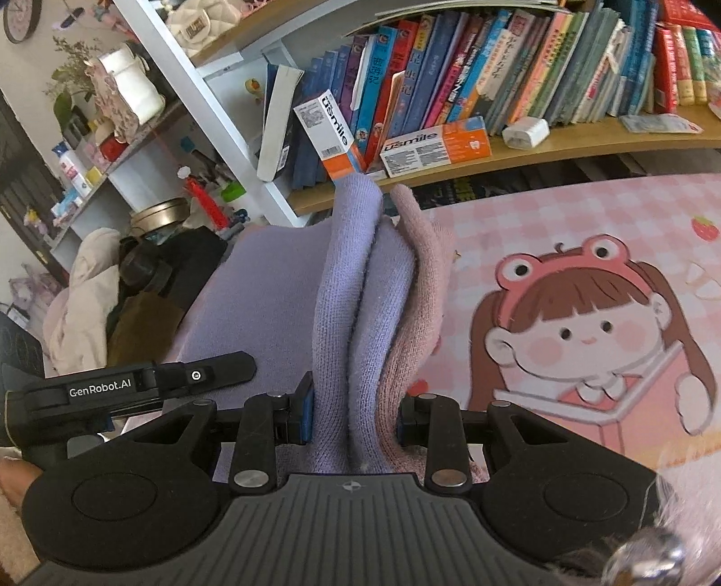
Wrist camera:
Which is further into the scene, the cluttered white shelf near column 149, row 149 or pixel column 158, row 382? Answer in a sentence.
=> Seen from the camera, of the cluttered white shelf near column 149, row 149 and pixel column 158, row 382 the further one is the cluttered white shelf near column 149, row 149.
pixel column 275, row 318 or pixel column 433, row 383 nearer to camera
Answer in a sentence.
=> Weighing pixel column 275, row 318 against pixel column 433, row 383 for camera distance, the nearer is pixel column 275, row 318.
Give me the direct distance from the cluttered white shelf near column 149, row 149 to pixel column 433, row 383. Answer in a sentence.
=> The cluttered white shelf near column 149, row 149 and pixel column 433, row 383 sit about 85.6 centimetres from each other.
